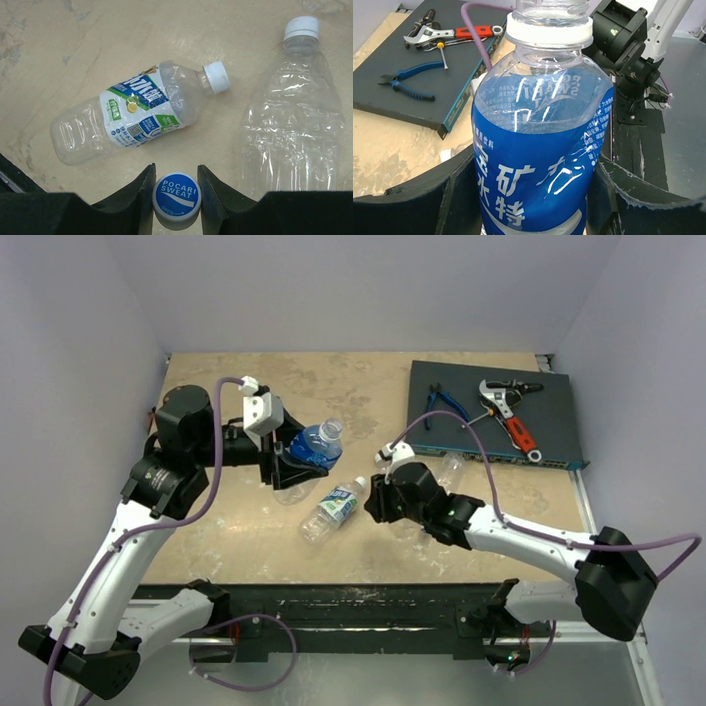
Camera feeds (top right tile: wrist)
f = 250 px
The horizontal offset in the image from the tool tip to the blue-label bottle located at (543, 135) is 6 millimetres right.
